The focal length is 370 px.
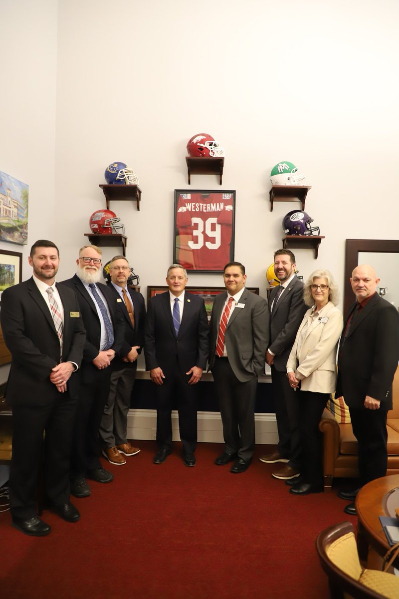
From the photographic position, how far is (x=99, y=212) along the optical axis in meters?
3.81

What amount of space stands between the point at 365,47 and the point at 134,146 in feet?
8.68

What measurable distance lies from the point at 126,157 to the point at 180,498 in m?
3.34

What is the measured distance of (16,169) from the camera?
10.9 ft

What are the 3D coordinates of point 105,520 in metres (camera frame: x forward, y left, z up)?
(2.53, 0.63, -1.49)

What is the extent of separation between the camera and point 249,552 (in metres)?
2.25

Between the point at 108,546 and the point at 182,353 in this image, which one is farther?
the point at 182,353

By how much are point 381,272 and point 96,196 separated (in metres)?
3.15

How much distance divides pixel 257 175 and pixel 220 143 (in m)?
0.53

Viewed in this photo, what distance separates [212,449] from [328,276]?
6.97ft

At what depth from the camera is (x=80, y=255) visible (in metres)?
2.91

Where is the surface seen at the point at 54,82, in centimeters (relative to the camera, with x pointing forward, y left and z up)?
(399, 155, 231)

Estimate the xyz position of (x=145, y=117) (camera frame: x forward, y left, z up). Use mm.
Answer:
(4031, 583, 1965)

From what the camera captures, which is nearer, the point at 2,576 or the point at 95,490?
the point at 2,576

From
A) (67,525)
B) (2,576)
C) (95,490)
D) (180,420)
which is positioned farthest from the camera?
(180,420)

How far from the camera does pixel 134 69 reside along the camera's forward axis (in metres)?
4.03

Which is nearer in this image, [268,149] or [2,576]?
[2,576]

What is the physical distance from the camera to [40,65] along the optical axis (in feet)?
12.1

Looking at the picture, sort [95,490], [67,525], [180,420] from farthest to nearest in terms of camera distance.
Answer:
1. [180,420]
2. [95,490]
3. [67,525]

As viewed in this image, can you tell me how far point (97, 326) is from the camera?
2914 millimetres

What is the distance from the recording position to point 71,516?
249 centimetres

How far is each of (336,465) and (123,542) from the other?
170 centimetres

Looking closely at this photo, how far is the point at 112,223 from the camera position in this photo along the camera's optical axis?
150 inches
